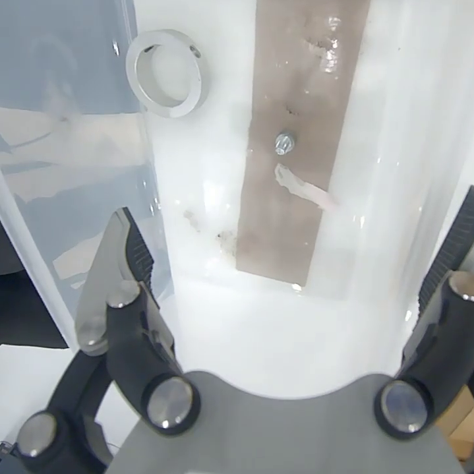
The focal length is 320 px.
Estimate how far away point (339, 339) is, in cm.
30.1
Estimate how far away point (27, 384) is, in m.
2.43
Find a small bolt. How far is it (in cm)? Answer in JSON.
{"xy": [285, 144], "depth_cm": 20.4}
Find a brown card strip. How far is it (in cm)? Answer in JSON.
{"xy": [306, 53], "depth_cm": 17.5}
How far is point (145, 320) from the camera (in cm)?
7.7
